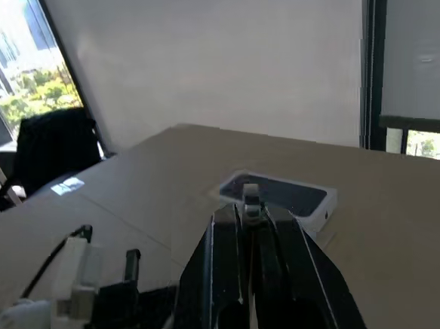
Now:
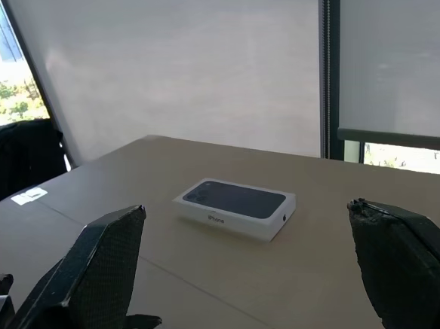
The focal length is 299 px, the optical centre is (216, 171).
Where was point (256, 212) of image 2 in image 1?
[297, 210]
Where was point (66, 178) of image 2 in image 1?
[102, 168]
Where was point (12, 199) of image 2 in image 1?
[52, 188]
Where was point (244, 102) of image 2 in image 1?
[278, 88]
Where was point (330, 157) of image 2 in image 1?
[371, 146]
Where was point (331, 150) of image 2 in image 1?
[372, 138]
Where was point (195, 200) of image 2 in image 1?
[231, 195]
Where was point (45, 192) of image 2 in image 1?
[82, 183]
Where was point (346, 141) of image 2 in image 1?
[389, 129]
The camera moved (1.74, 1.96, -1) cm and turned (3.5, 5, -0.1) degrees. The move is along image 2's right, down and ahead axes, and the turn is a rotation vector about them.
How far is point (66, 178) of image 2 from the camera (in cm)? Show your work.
In image 1: (102, 168)
Lens distortion: small
Corrected for the turn = (102, 168) rotated by (-3.5, -5, 0.1) degrees = (71, 186)
Parallax in y = 186 - 178 = 8 px, too small to triangulate
Estimated depth ≈ 75.2 cm
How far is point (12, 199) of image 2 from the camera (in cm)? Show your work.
In image 1: (52, 188)
Lens distortion: small
Corrected for the turn = (52, 188) rotated by (-3.5, -5, 0.1) degrees = (15, 208)
Parallax in y = 208 - 199 = 9 px, too small to triangulate
Estimated depth ≈ 69.2 cm
